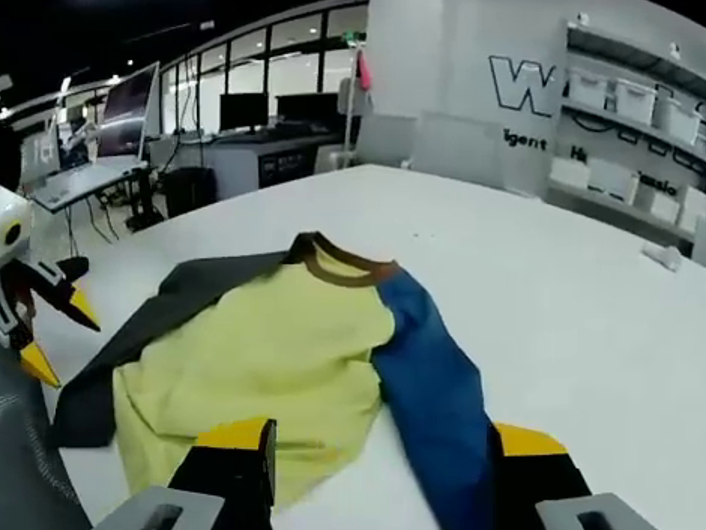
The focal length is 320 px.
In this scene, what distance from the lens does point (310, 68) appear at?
3.48 metres

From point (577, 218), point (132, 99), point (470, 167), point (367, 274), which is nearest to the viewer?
point (367, 274)

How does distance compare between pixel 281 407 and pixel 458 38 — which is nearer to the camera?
pixel 281 407

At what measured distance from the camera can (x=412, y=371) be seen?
25.2cm

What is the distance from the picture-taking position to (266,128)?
281.6 centimetres

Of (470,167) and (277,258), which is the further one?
(470,167)

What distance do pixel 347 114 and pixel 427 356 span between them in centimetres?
264.7

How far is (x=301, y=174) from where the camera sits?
246.8 cm

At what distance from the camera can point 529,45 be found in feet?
5.95

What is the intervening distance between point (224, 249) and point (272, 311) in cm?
20.7

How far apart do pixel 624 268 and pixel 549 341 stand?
40.9 cm

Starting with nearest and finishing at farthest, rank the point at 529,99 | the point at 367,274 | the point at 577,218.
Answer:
1. the point at 367,274
2. the point at 577,218
3. the point at 529,99

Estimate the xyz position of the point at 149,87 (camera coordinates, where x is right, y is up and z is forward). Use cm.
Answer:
(-46.7, 40.6, 52.8)

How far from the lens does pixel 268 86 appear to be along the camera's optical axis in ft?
12.93

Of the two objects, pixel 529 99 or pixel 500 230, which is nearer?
pixel 500 230

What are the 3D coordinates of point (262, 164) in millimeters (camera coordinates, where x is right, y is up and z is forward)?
(-665, 734, 2172)

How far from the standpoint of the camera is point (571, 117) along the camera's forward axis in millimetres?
1862

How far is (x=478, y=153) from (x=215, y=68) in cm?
514.4

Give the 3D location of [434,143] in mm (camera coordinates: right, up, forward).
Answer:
(400, 611, 1467)

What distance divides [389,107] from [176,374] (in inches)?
104.97

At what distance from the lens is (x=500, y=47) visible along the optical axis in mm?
1952

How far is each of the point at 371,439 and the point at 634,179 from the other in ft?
7.39

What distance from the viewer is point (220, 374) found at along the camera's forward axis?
0.24 m
